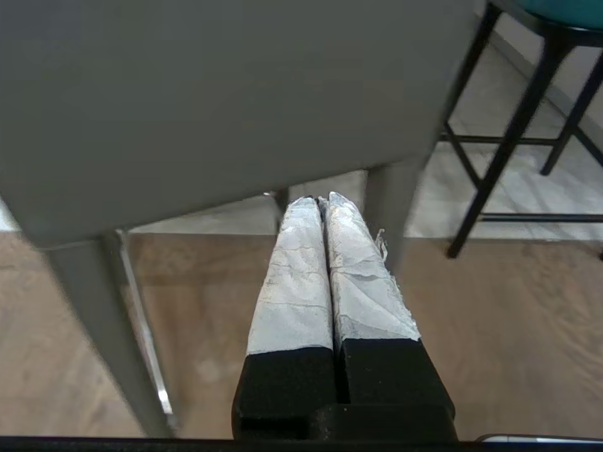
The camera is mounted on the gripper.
(1) distance camera the surface at (135, 98)
Measure in centimetres. Round it. Say it as you would aloud.
Solution: Twenty-five centimetres
(2) Does the surface at (264, 73) lie beyond 44 centimetres of the camera?
Solution: No
(3) Figure out the depth difference between the surface at (41, 396) and the closer surface at (396, 157)
Measure in centimetres. Round it. Say it as you would aloud.
Solution: Thirty-two centimetres
